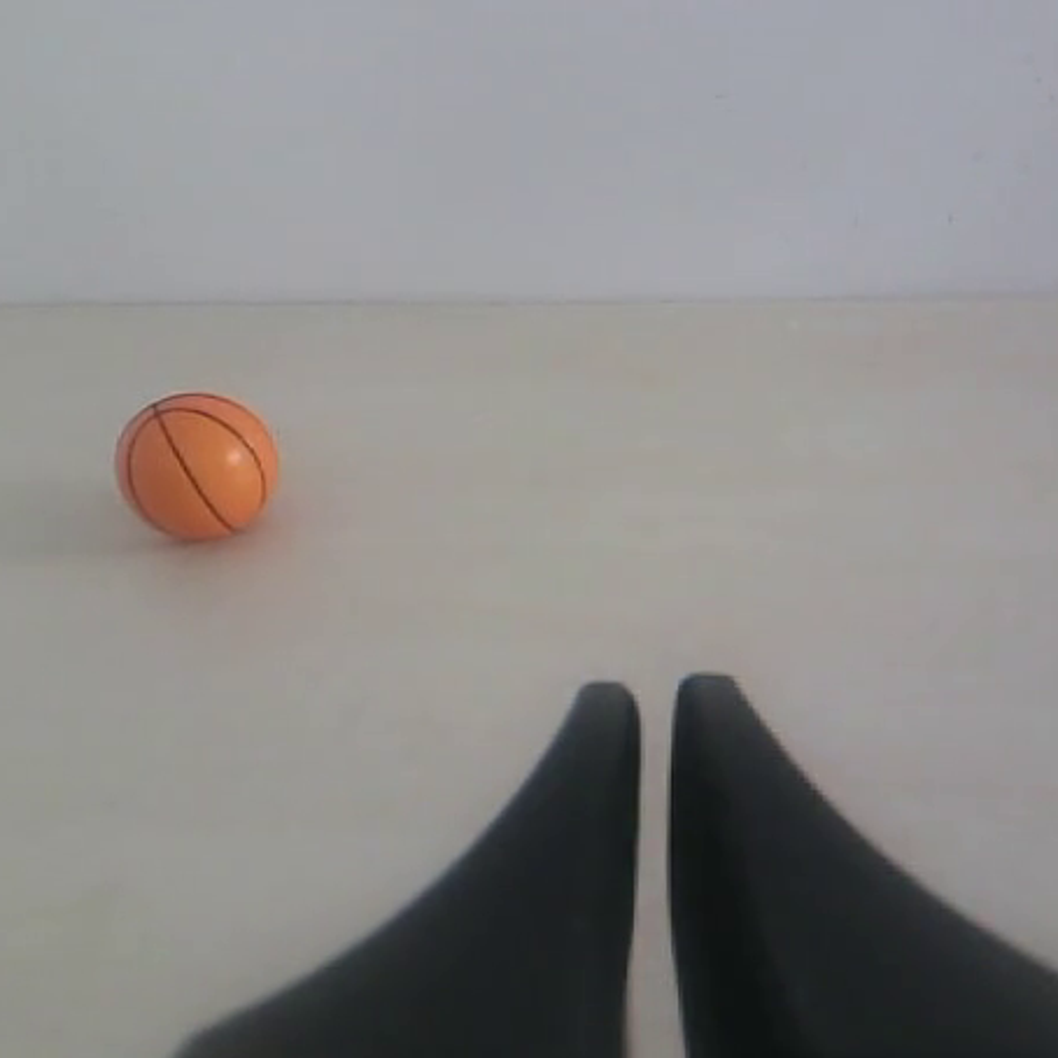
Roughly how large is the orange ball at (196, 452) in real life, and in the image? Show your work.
Actual size ≈ 6.1 cm
Edge pixels: (196, 392), (196, 541)
Size in pixels = 541 − 392 = 149 px
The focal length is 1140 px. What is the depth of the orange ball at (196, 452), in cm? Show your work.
Depth = focal length × actual size / size in pixels = 1140 × 6.1 / 149 = 46.7 cm
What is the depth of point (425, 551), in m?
0.48
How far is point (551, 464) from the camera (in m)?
0.54
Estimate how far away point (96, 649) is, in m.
0.43
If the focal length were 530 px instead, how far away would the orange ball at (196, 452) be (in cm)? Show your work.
Depth = focal length × actual size / size in pixels = 530 × 6.1 / 149 = 21.7 cm
